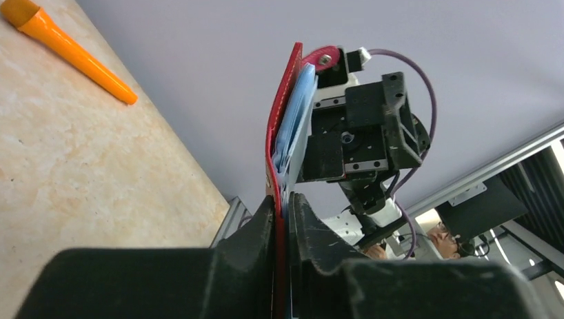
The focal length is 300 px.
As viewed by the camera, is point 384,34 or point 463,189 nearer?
point 384,34

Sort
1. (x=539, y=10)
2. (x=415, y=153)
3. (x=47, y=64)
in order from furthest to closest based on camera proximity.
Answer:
(x=539, y=10) > (x=47, y=64) > (x=415, y=153)

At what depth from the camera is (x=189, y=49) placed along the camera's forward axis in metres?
0.739

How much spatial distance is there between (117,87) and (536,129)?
3.280 ft

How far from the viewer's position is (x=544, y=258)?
12.562 feet

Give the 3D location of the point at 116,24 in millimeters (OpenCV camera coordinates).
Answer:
(-406, -331, 730)

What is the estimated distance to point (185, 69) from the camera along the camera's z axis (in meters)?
0.754

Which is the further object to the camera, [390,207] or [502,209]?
[502,209]

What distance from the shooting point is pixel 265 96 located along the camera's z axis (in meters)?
0.764

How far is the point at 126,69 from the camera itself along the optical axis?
705 mm

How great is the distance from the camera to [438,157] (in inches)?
31.24

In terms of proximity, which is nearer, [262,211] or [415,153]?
[262,211]

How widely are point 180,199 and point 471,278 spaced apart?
61.8 cm

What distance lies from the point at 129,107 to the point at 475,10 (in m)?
0.805

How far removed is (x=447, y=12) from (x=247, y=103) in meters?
0.522

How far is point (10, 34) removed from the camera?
0.450m

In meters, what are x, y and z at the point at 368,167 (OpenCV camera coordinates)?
(0.084, 0.007, 0.289)

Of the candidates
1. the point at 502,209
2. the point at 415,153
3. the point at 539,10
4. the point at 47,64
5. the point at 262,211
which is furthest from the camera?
the point at 502,209

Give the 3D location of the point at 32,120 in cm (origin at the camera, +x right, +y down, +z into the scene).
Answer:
(-33.4, -5.2, 39.9)

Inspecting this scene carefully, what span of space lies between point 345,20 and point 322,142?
517 mm

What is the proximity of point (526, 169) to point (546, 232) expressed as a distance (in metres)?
1.002

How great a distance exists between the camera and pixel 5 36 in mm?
439

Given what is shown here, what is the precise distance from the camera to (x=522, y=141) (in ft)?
2.521
